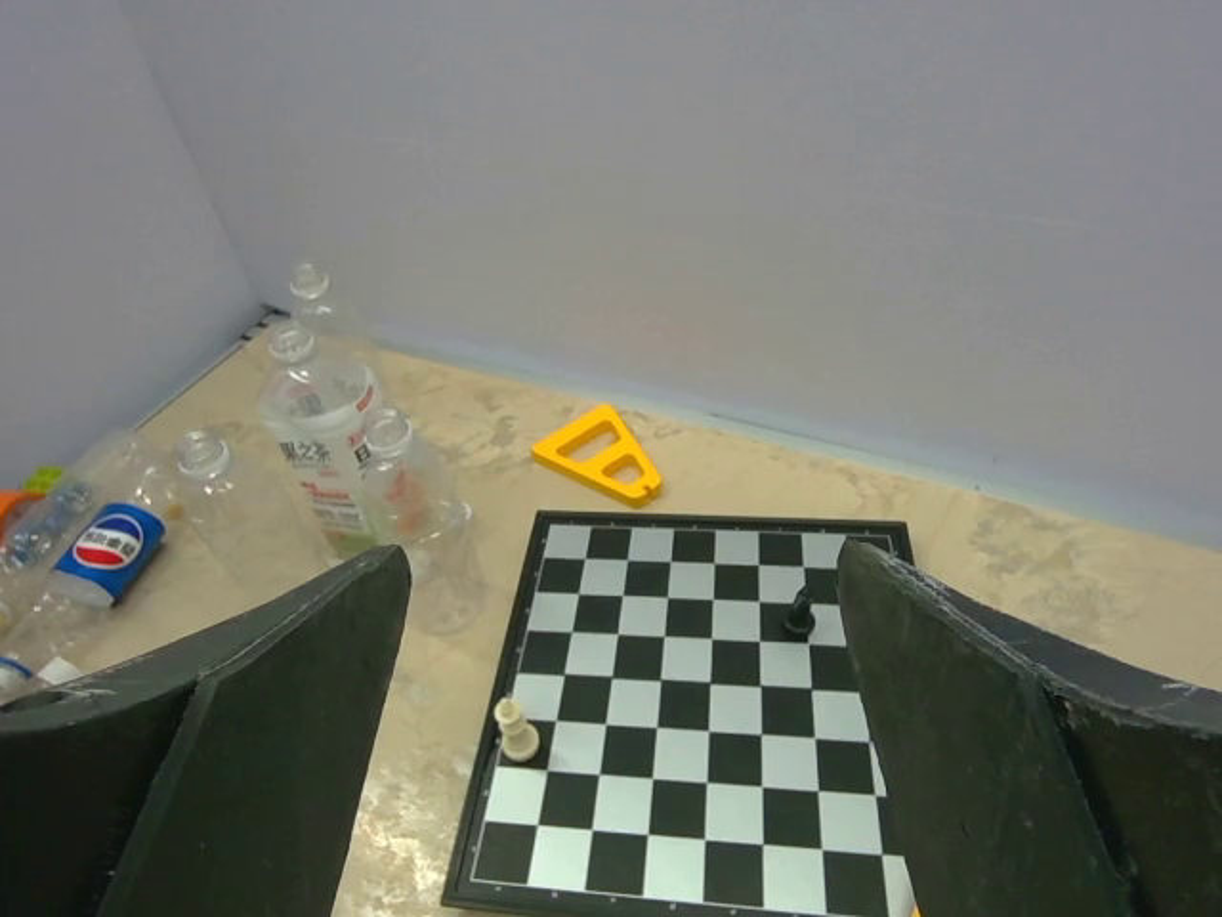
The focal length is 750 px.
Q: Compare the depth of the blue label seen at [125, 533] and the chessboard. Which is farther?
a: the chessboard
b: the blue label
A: b
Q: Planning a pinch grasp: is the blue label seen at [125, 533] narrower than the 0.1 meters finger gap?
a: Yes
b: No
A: a
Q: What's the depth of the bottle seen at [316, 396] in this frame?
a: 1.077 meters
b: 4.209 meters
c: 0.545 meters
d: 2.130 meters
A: c
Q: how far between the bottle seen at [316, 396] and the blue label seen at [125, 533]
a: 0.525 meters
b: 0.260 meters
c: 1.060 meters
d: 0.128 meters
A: b
